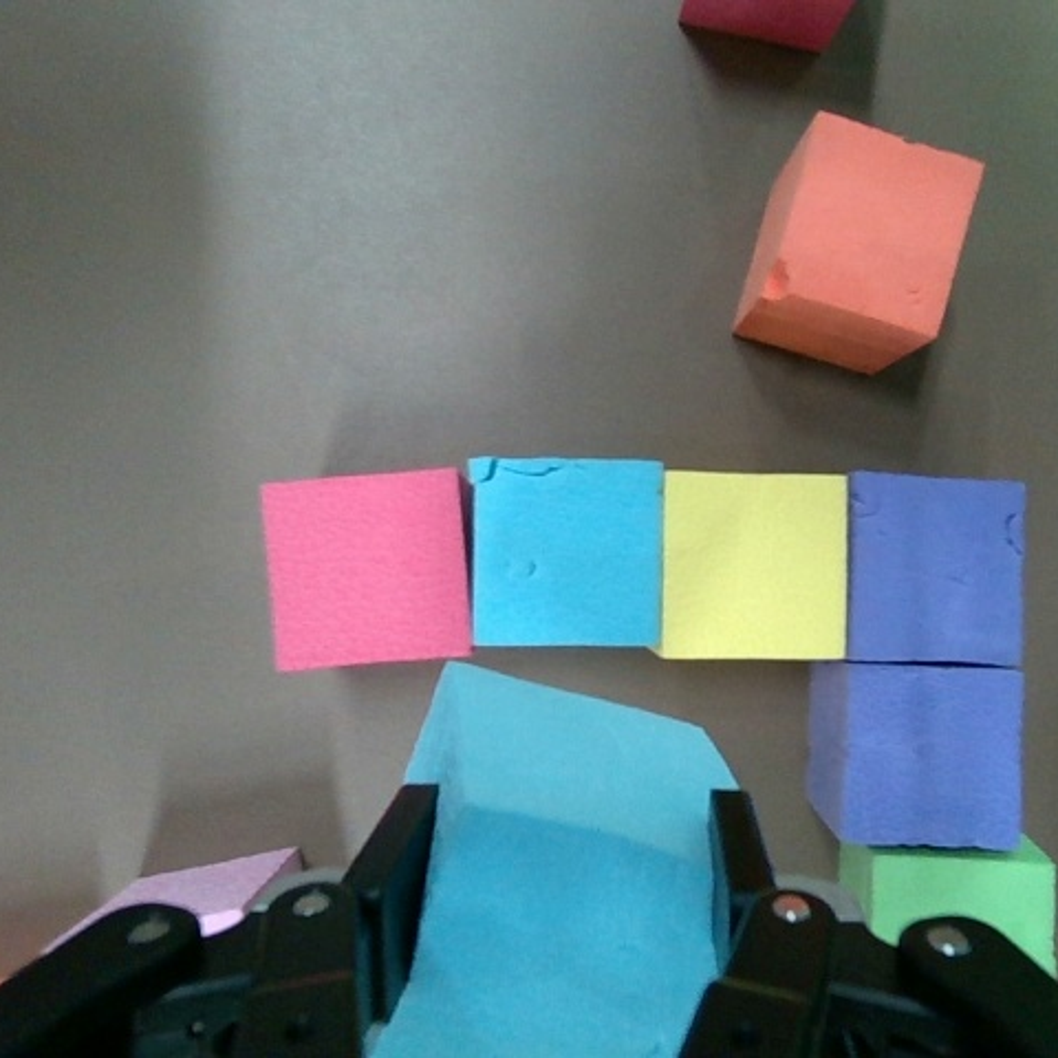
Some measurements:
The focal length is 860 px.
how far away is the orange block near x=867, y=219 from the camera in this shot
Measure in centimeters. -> 27.8 centimeters or so.
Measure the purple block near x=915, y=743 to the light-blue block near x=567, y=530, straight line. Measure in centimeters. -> Somewhere around 13.2 centimeters.
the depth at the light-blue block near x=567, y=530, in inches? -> 10.5 inches, roughly.
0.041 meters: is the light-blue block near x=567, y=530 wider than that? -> Yes
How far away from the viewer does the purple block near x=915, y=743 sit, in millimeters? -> Around 277 millimeters.
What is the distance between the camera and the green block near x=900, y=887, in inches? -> About 10.9 inches from the camera.
